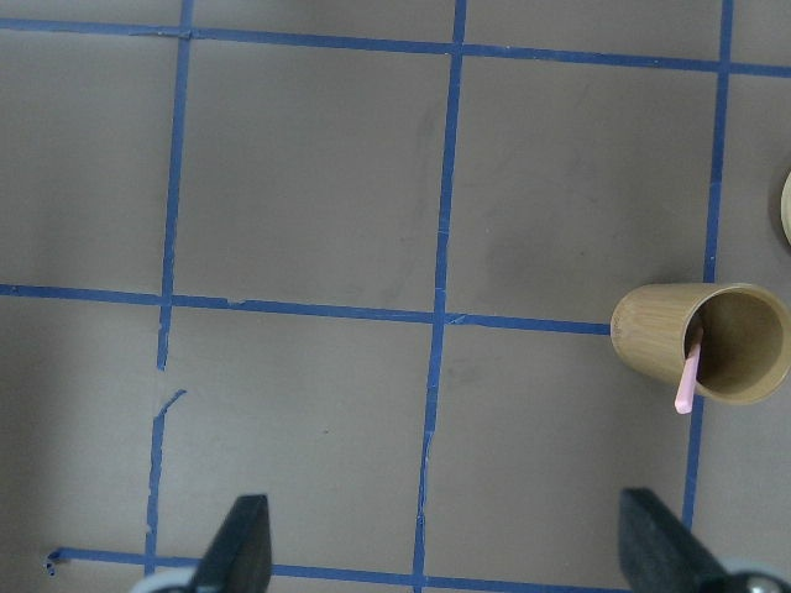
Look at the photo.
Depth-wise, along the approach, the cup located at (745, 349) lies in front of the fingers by 0.27 meters.
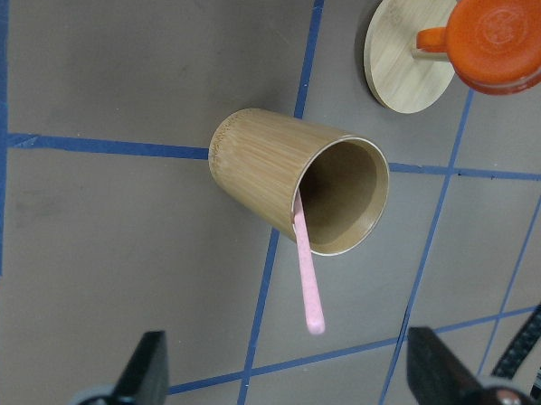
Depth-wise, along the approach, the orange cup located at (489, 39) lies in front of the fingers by 0.12 meters.
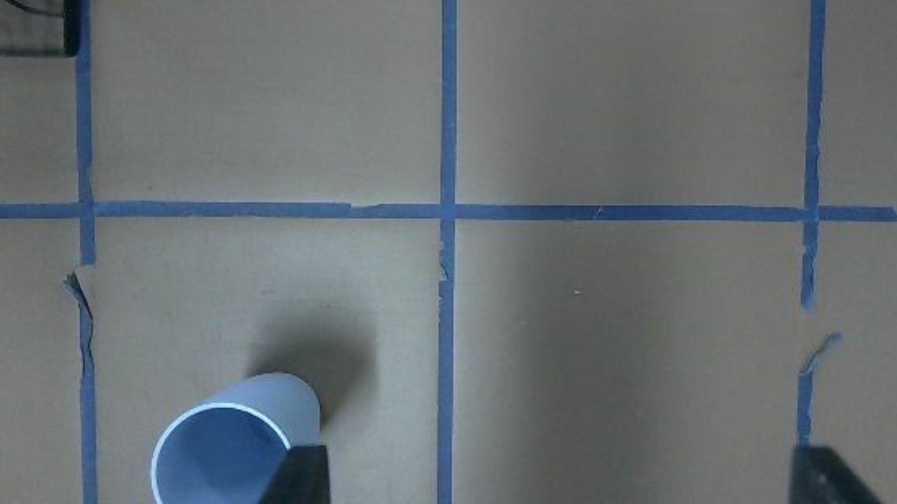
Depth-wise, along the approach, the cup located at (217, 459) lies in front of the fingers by 0.29 meters.
